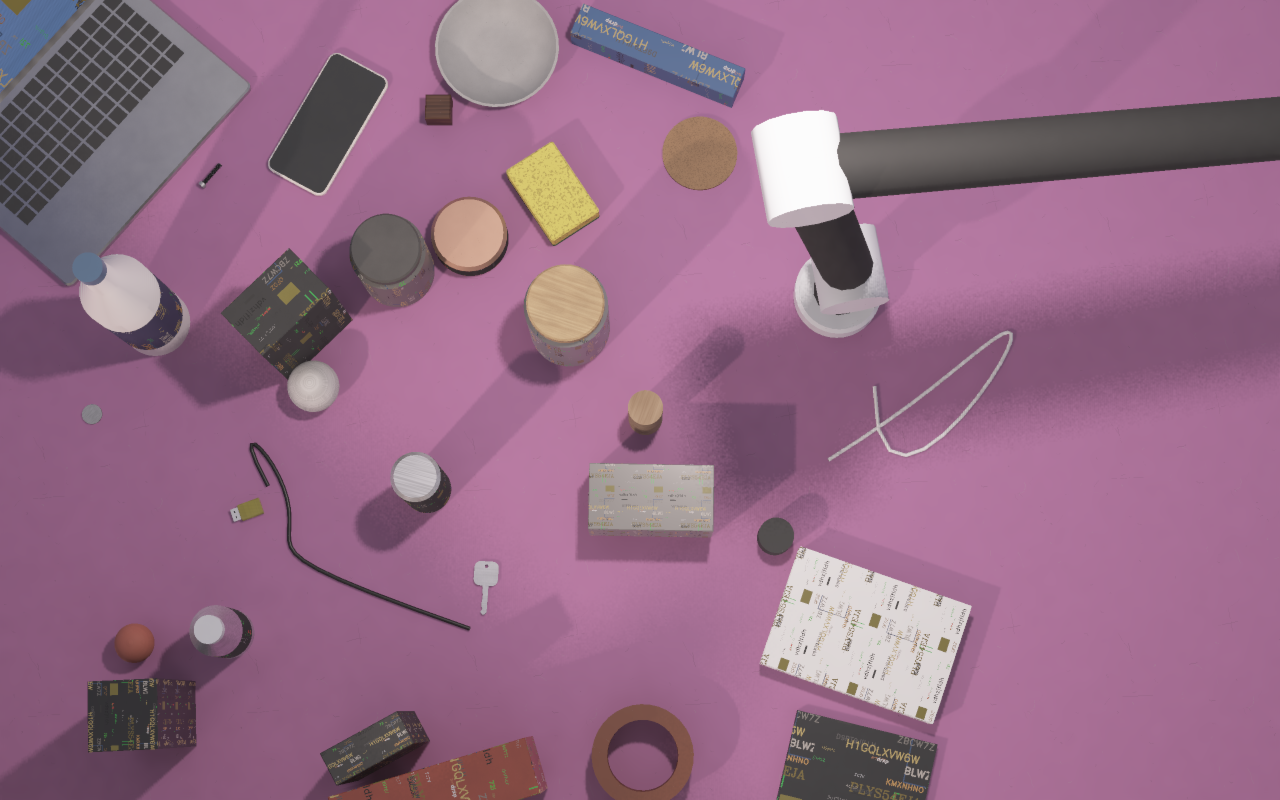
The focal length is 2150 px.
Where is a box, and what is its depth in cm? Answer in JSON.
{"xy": [287, 314], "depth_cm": 223.3}
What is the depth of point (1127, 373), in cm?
239.7
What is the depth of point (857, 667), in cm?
232.2
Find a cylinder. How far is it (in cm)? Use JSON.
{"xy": [645, 412], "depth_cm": 230.6}
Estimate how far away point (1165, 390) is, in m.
2.394
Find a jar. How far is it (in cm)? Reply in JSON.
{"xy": [567, 315], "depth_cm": 225.4}
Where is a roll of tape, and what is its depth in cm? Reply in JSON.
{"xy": [650, 715], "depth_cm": 229.5}
